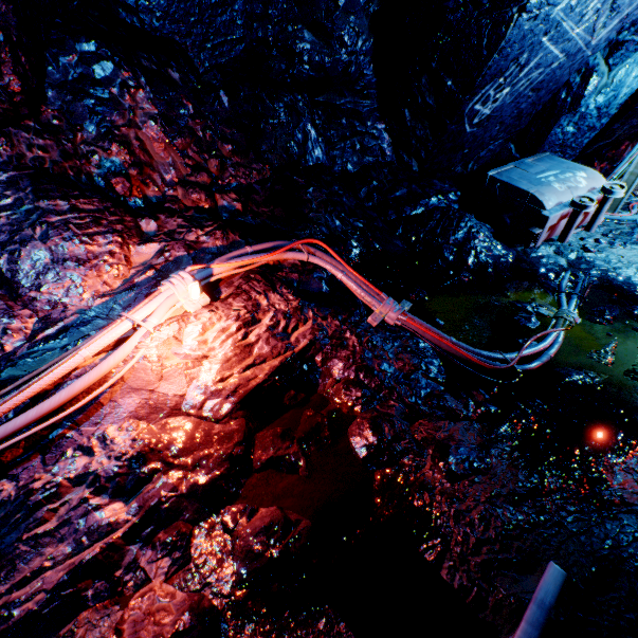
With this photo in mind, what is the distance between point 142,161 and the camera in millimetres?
3316

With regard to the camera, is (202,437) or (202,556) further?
(202,437)

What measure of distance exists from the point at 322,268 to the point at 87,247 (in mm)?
2010

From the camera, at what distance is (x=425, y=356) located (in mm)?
3046

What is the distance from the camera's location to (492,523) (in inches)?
77.7

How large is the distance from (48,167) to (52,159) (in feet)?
0.31

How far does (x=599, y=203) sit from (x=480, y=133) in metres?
1.92

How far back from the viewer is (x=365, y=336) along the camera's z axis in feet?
9.91

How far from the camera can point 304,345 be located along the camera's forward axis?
9.45 feet

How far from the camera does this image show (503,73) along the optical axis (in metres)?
4.11

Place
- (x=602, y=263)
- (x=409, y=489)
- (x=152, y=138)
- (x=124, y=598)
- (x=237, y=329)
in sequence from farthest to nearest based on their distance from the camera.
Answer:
(x=602, y=263) → (x=152, y=138) → (x=237, y=329) → (x=409, y=489) → (x=124, y=598)

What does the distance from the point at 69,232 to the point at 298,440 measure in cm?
242

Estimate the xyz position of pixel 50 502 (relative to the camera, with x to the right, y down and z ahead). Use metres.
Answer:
(-1.52, 1.04, 1.91)

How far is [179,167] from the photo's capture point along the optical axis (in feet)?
11.5

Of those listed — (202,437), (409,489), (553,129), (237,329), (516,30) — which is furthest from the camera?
(553,129)

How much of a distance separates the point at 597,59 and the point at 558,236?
2282 mm

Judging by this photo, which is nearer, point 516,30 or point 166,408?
point 166,408

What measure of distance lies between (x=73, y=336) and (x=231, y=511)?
1751 mm

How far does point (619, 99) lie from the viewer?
15.7 ft

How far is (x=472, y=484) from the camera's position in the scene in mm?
2159

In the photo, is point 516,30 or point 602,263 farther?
point 602,263

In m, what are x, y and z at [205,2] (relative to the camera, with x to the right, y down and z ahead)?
(-1.01, -2.81, 3.02)

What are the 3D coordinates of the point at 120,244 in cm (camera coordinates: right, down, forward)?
(-169, -63, 288)
